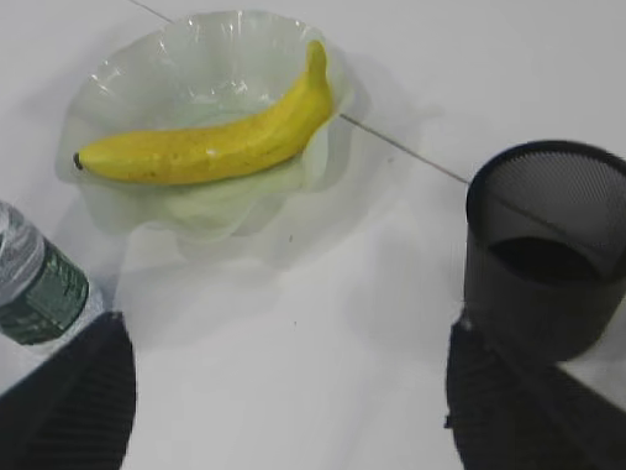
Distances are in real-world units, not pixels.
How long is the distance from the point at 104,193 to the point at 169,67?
133mm

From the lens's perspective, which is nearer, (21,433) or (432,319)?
(21,433)

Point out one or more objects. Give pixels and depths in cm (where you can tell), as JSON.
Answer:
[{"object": "pale green ruffled plate", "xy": [204, 40], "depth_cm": 49.8}, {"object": "black mesh pen holder", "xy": [562, 247]}, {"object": "banana", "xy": [210, 142], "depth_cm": 43.5}]

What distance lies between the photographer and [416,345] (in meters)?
0.370

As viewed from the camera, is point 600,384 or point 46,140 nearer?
point 600,384

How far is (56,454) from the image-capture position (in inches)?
3.29

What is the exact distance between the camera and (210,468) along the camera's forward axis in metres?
0.356

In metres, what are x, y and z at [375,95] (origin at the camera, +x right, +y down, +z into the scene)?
(0.051, -0.112, 0.483)

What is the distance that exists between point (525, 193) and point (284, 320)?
6.54 inches

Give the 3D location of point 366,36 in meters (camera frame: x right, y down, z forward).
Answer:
(0.046, -0.173, 0.522)

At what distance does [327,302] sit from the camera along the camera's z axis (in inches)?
15.57

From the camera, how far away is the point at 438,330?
0.372 meters

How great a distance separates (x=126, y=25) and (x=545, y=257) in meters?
0.458

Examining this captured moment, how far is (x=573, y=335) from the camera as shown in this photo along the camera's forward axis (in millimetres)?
317

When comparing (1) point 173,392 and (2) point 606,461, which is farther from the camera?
(1) point 173,392

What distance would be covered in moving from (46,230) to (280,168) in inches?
7.57

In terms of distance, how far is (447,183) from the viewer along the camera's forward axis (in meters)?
0.425

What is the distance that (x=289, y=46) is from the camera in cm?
47.1
